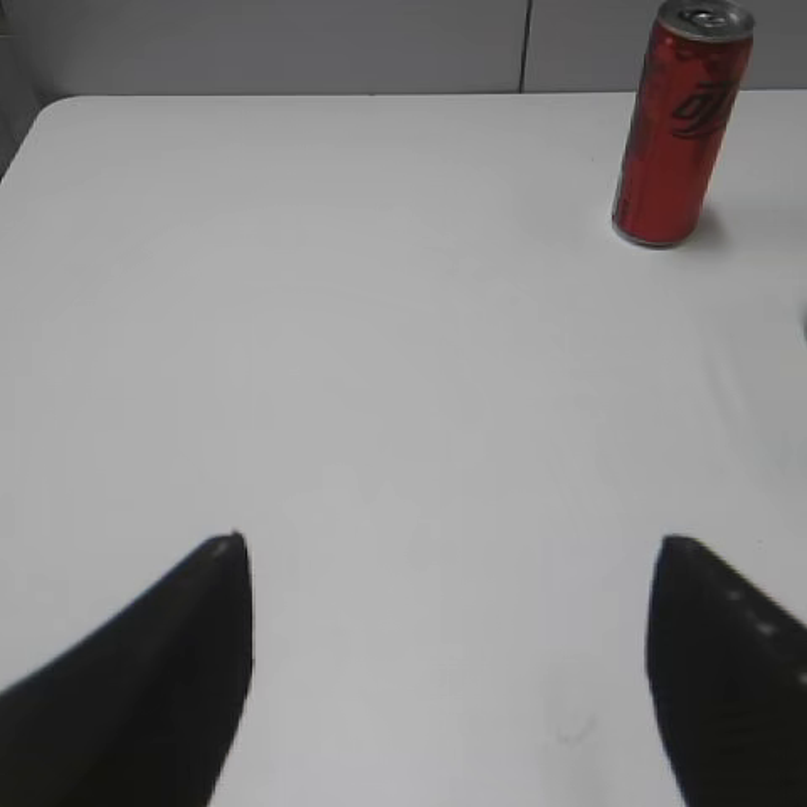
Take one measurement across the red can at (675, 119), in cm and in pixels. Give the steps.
True span: about 5.4 cm
Edge pixels: (635, 109), (722, 132)
Span in the image = sqrt((722 - 635)^2 + (132 - 109)^2) = 90 px
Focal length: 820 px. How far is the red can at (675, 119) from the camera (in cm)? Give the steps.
Depth = focal length * true span / span in the image = 820 * 5.4 / 90 = 49.2 cm
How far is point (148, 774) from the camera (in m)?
0.083
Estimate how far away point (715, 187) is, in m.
0.594
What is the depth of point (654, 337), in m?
0.492
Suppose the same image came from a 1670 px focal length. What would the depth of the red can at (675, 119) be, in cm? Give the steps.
Depth = focal length * true span / span in the image = 1670 * 5.4 / 90 = 100.2 cm
